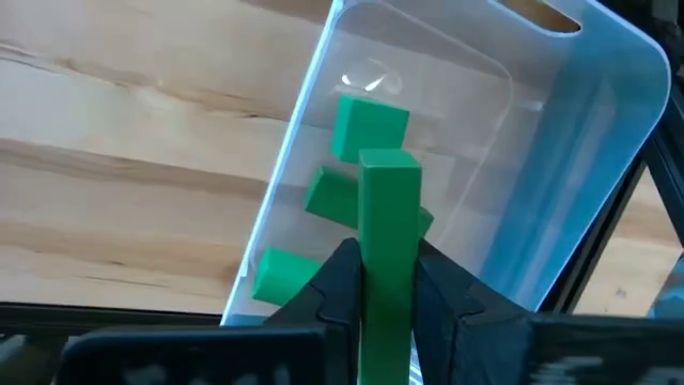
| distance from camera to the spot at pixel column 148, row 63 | 169 millimeters |
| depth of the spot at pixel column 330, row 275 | 79 millimeters |
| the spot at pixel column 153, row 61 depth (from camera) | 170 millimeters |
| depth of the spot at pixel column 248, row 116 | 188 millimeters |
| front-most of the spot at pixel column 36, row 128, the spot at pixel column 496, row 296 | the spot at pixel column 496, row 296 |
